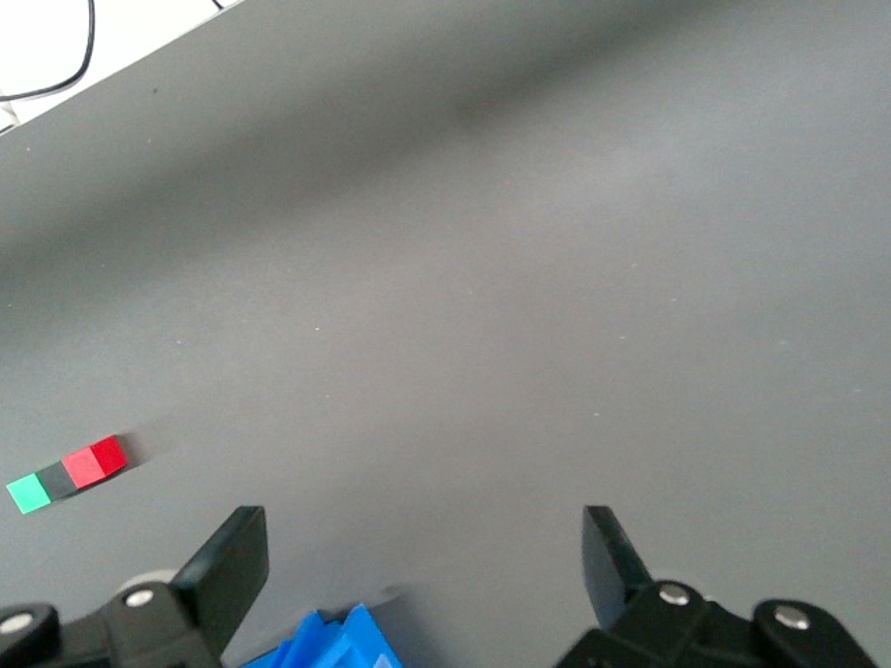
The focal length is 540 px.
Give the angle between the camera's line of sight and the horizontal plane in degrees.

81

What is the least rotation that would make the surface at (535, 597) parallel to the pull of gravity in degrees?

90

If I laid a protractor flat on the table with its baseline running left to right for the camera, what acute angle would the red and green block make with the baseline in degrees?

26

